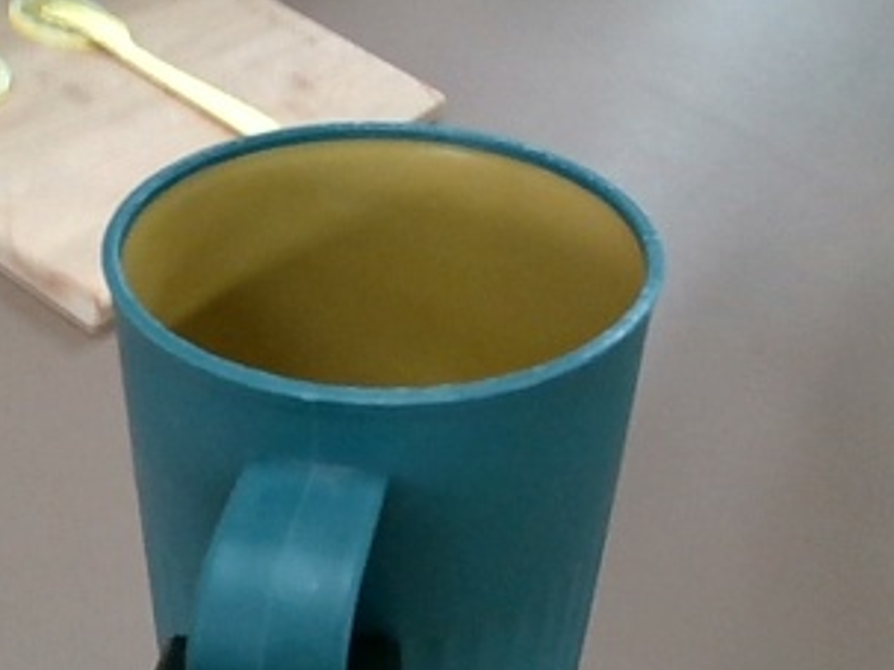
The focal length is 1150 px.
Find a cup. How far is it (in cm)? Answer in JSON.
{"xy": [385, 326], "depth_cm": 21.0}
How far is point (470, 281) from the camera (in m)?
0.204
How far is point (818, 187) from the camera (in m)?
0.833
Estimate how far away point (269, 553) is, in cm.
12.9
